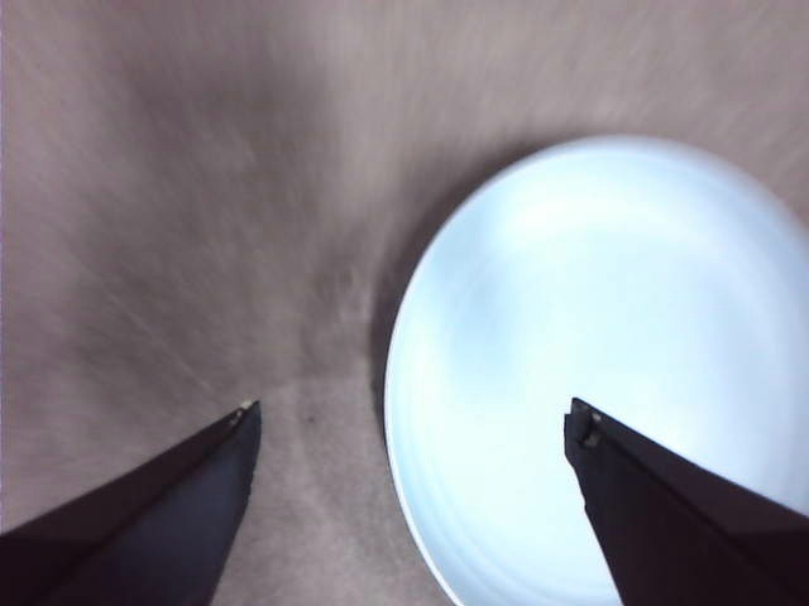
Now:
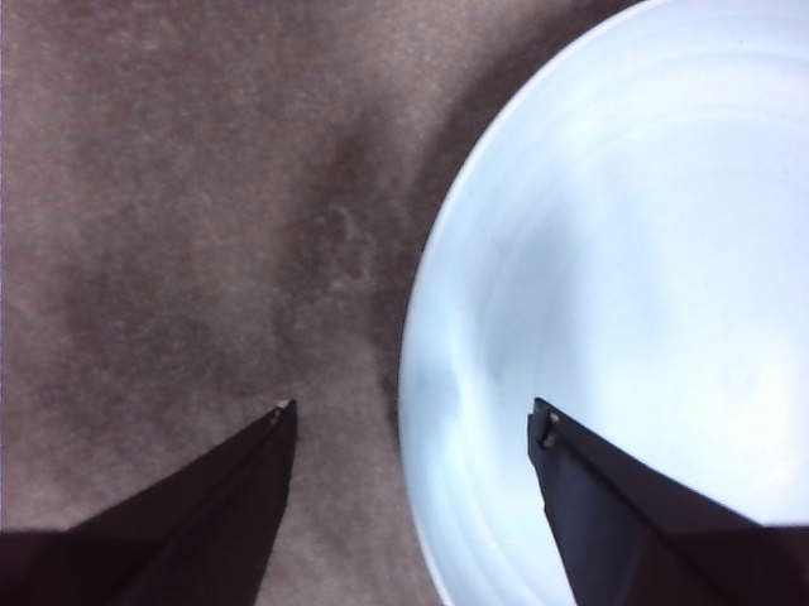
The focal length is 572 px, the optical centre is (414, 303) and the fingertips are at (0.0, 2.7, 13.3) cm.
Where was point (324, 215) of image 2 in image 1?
[338, 269]
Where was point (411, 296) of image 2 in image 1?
[395, 323]
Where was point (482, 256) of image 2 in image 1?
[443, 299]
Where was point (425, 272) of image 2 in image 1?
[406, 305]
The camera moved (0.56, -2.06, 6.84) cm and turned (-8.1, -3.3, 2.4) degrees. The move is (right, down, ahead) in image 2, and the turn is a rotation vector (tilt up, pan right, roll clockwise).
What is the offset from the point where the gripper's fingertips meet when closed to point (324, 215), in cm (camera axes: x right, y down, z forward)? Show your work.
Same point in image 1: (338, 269)
Lens distortion: small
With the camera's turn undone = (338, 269) rotated by (8.1, 3.3, -2.4) degrees = (367, 190)
Shift in x = 367 - 324 = 43 px
Pixels from centre = 367 - 414 = -47 px
Depth = (focal length * move right - pixels from centre * move ahead) / shift = (572 * 0.56 - (-47) * 6.84) / 43 = (320.32 - (-321.48)) / 43 = 641.8 / 43 = 14.9 cm
Right of the camera = (x - centre x) * depth / focal length = (324 - 414) * 14.9 / 572 = -2.3 cm
Down from the camera = (y - centre y) * depth / focal length = (215 - 303) * 14.9 / 572 = -2.3 cm
Offset = (right, down, depth) - fingertips = (-2.3, -2.3, 14.9) - (0.0, 2.7, 13.3) = (-2.3, -5.0, 1.6) cm
Is that point where the fingertips would close? no
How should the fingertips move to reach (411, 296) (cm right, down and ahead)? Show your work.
Same point in image 1: (395, 323)
Lens distortion: small
With the camera's turn undone = (395, 323) rotated by (8.1, 3.3, -2.4) degrees = (427, 242)
Shift in y = 242 - 296 = -54 px
Pixels from centre = 242 - 303 = -61 px
Depth = (focal length * move down - pixels from centre * move ahead) / shift = (572 * (-2.06) - (-61) * 6.84) / (-54) = (-1178.32 - (-417.24)) / (-54) = -761.08 / (-54) = 14.1 cm
Right of the camera = (x - centre x) * depth / focal length = (411 - 414) * 14.1 / 572 = -0.1 cm
Down from the camera = (y - centre y) * depth / focal length = (296 - 303) * 14.1 / 572 = -0.2 cm
Offset = (right, down, depth) - fingertips = (-0.1, -0.2, 14.1) - (0.0, 2.7, 13.3) = (-0.1, -2.9, 0.8) cm
Is that point where the fingertips would close? no
